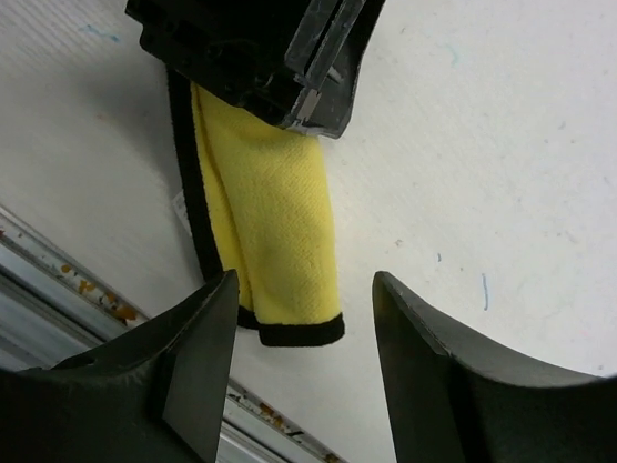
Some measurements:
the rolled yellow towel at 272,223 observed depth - 7.5 in.
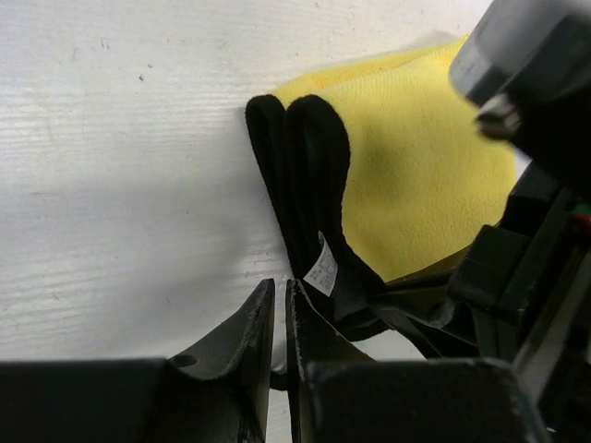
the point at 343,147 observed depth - 5.6 in.
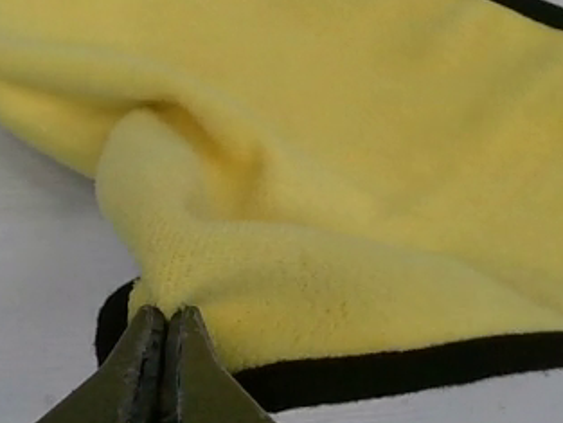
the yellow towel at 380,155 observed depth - 13.1 in.
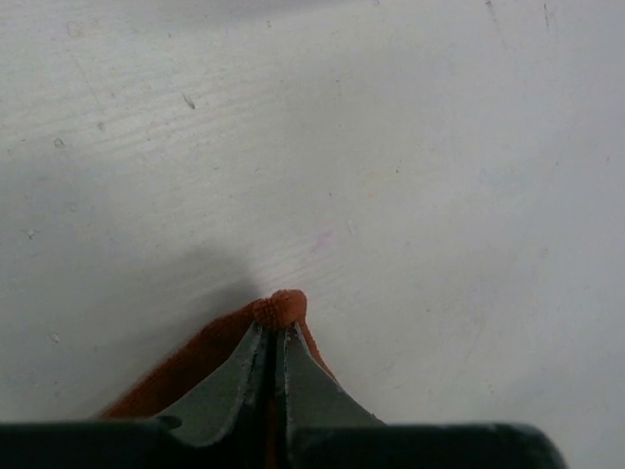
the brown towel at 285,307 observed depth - 6.0 in.
